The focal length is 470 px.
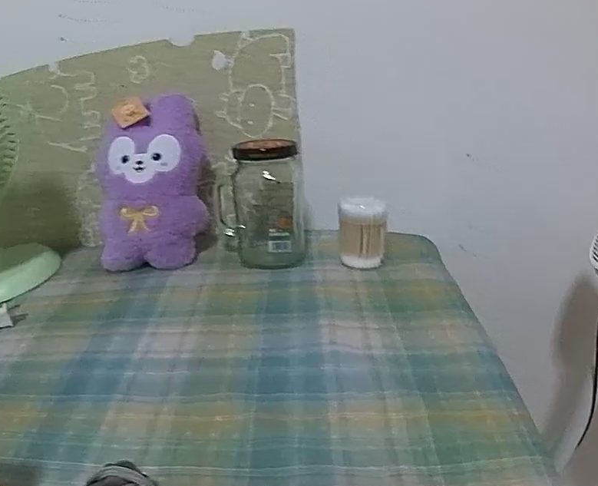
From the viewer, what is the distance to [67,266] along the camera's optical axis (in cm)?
59.4

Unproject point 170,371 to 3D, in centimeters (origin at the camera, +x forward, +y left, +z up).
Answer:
(36.4, 10.4, -10.3)

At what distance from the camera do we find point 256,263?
54.9 centimetres

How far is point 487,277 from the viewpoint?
687 millimetres

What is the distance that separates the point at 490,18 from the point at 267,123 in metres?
0.35

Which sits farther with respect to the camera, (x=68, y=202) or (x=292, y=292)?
(x=68, y=202)

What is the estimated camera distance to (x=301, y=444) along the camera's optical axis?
0.29 meters

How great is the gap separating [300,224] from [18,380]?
0.34m

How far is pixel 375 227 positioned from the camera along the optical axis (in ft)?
1.75

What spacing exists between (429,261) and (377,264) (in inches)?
2.79

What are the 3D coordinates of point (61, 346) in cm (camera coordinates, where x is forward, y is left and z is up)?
(40.3, 22.6, -9.2)

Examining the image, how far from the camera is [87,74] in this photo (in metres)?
0.57

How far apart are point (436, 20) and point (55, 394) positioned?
2.018ft

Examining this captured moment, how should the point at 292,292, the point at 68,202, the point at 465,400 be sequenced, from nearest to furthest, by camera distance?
the point at 465,400, the point at 292,292, the point at 68,202

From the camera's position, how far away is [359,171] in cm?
63.6

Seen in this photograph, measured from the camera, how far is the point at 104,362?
0.38 m

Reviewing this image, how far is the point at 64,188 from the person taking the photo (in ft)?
2.06

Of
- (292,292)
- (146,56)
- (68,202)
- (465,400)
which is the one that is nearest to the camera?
(465,400)

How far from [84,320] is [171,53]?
36.0 cm

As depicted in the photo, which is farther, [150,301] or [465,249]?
[465,249]

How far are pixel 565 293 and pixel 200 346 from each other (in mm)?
610

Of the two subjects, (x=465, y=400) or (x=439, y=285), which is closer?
(x=465, y=400)

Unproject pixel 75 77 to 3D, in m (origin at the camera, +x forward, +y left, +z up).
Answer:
(0.575, 0.289, 0.244)
